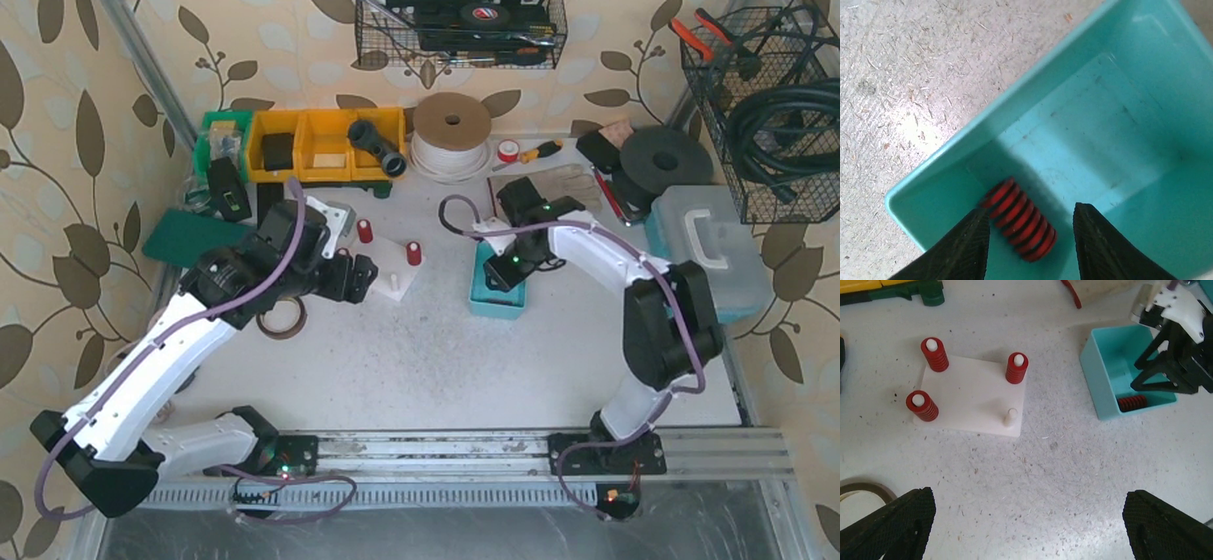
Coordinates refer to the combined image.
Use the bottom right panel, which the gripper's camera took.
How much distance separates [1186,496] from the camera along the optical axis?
391 mm

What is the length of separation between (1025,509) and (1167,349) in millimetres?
288

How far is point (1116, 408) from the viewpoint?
34.2 centimetres

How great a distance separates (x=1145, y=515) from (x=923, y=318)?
0.432 m

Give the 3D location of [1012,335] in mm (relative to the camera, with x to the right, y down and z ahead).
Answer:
(-31, -158, 408)

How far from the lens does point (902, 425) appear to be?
337mm

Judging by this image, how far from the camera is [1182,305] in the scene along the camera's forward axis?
0.806 ft

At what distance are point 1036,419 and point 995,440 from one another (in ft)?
0.244

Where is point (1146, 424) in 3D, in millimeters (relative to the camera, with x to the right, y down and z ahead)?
(212, 3, 412)

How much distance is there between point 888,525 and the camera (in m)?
0.068

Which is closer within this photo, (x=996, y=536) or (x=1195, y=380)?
(x=1195, y=380)

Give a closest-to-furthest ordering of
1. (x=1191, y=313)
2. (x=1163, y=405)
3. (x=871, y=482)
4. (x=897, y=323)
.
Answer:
(x=1191, y=313), (x=871, y=482), (x=1163, y=405), (x=897, y=323)

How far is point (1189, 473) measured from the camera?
1.323 feet

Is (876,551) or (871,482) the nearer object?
(876,551)

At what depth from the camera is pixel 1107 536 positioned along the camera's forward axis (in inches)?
13.78

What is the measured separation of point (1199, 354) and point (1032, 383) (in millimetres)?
235

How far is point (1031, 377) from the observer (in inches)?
15.54
